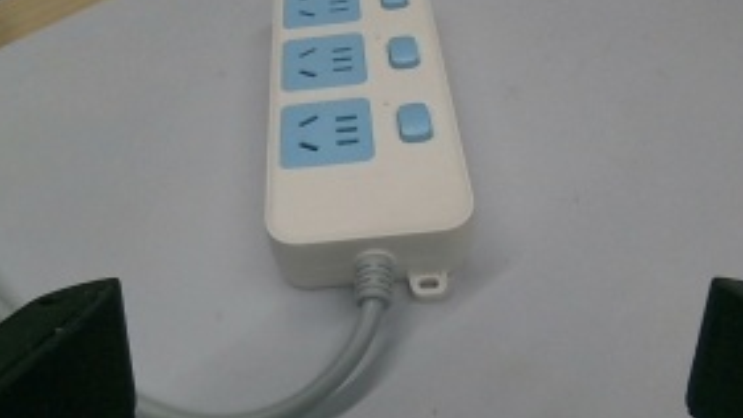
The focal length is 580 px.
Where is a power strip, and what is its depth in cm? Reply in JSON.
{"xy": [368, 191], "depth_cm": 19.6}
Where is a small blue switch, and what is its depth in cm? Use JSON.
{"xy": [403, 56], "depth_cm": 22.9}
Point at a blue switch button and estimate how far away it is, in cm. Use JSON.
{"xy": [416, 125], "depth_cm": 20.8}
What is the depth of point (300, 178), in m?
0.20
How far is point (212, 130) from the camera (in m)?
0.26
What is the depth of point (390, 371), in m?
0.19
